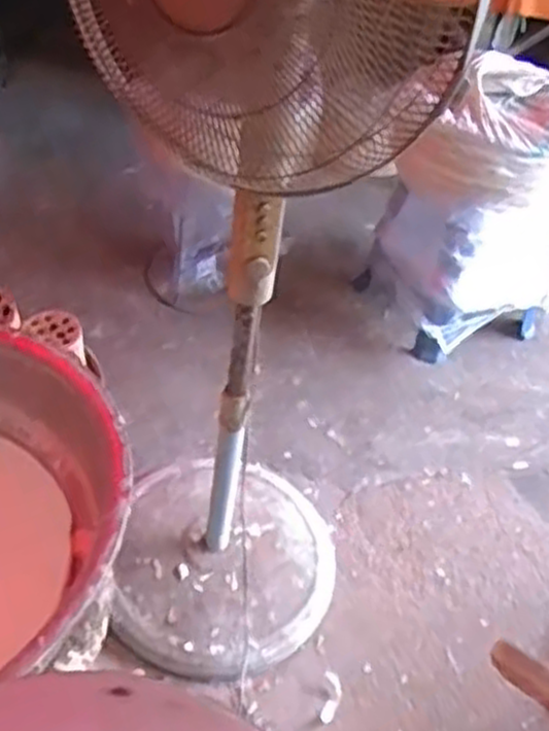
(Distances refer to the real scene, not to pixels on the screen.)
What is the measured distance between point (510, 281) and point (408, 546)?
2.431ft

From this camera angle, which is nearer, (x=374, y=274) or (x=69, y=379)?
(x=69, y=379)

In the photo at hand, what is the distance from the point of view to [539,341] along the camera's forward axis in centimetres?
221.1

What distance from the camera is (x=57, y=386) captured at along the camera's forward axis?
1.00 m

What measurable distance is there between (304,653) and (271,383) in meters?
0.67

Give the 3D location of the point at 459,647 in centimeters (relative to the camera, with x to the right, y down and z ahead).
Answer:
(34.0, 51.1, 156.6)

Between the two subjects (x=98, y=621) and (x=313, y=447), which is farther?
(x=313, y=447)

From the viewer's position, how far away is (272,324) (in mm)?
2114

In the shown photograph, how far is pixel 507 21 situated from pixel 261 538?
1708 mm

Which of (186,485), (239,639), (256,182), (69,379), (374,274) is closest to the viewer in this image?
(256,182)

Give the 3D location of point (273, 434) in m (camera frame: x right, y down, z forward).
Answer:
(-0.003, 0.151, 1.850)

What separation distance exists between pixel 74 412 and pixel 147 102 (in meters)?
0.38

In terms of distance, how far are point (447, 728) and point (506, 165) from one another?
1.09 metres

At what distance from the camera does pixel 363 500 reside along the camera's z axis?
1762mm

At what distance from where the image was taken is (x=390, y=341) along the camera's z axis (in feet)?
7.18

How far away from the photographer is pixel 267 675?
1.45 m

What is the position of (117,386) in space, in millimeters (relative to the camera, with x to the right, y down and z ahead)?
(-373, 46, 1956)

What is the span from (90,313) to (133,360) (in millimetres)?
165

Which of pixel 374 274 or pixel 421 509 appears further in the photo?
pixel 374 274

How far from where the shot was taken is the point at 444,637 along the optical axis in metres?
1.57

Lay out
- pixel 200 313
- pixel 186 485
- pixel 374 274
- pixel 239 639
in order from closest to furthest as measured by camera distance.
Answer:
pixel 239 639, pixel 186 485, pixel 200 313, pixel 374 274

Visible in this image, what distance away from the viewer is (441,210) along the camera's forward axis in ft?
6.39

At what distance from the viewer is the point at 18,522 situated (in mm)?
1025
